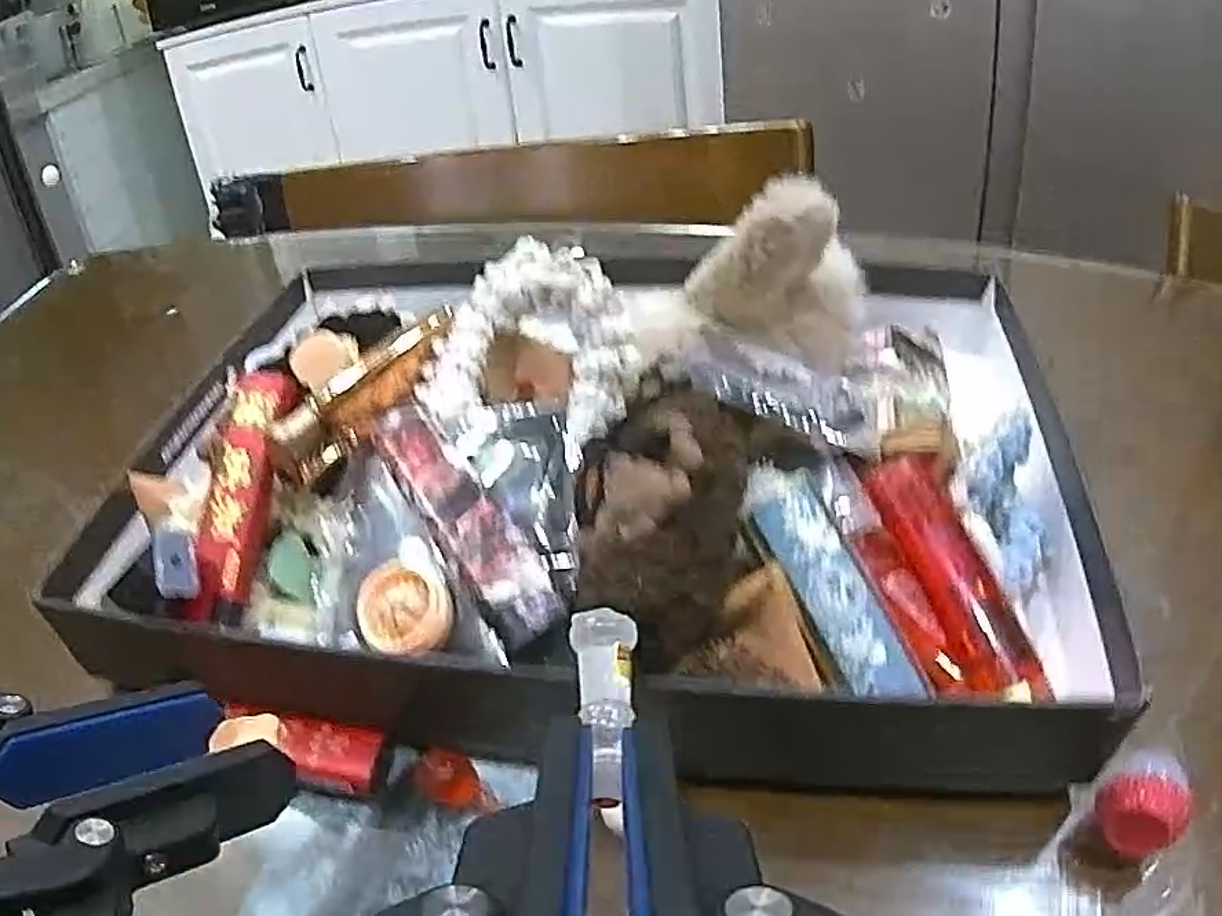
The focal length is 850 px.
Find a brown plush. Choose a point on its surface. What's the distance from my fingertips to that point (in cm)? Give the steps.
Where the fingertips would meet: pixel (607, 747), depth ~ 12.9 cm
Brown plush: pixel (666, 492), depth ~ 18.3 cm
Forward = object depth - fingertip depth = 18.3 - 12.9 = 5.4 cm
Right of the fingertips ~ 1.3 cm
Down from the fingertips ~ -4.1 cm
Distance = sqrt(forward**2 + right**2 + down**2) = sqrt(5.4**2 + 1.3**2 + (-4.1)**2) = 6.9 cm
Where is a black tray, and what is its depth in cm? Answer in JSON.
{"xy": [734, 734], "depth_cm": 18.9}
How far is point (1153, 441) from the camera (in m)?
0.29
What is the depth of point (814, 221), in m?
0.24
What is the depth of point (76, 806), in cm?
11.6
